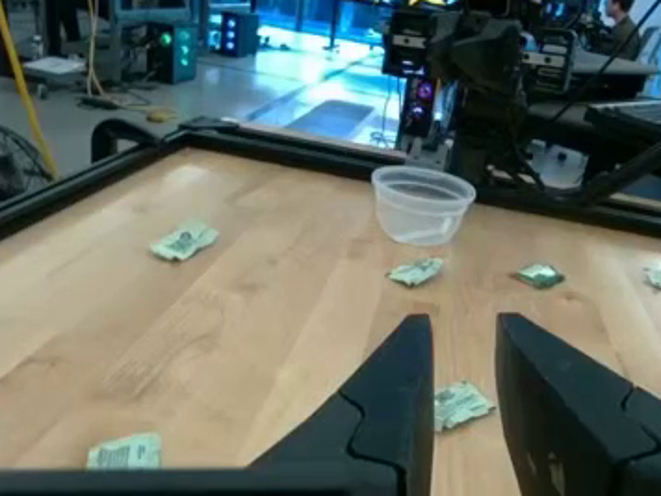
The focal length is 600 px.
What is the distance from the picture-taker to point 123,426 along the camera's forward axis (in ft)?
1.08

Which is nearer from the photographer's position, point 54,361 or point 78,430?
point 78,430

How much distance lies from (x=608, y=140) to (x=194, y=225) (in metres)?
0.72

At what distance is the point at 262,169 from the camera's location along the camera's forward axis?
74.5cm

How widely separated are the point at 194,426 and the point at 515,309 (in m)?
0.28

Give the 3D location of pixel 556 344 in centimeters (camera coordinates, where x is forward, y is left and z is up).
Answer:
(8.8, -3.4, -1.5)

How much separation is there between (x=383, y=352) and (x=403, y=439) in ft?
0.09

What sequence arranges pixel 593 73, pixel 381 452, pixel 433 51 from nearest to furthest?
1. pixel 381 452
2. pixel 433 51
3. pixel 593 73

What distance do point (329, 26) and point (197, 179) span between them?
4400 mm

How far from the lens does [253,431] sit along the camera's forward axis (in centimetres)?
33.4

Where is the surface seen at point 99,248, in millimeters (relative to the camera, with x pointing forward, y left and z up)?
(509, 183, 1)

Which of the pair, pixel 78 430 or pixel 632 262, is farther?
pixel 632 262

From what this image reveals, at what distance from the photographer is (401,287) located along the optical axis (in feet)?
1.65

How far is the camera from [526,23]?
0.55m

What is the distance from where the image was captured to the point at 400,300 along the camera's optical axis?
483 millimetres

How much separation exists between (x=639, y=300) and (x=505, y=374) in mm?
507

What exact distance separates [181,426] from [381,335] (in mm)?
157

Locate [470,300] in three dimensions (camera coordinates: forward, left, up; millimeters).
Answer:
(495, -118, -43)

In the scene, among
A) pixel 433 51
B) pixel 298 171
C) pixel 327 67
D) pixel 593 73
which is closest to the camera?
pixel 433 51

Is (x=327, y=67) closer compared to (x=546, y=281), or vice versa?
(x=546, y=281)

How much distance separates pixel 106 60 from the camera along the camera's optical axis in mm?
4547

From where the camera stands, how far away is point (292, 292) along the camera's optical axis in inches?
18.81

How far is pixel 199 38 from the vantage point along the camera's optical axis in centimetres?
480.1
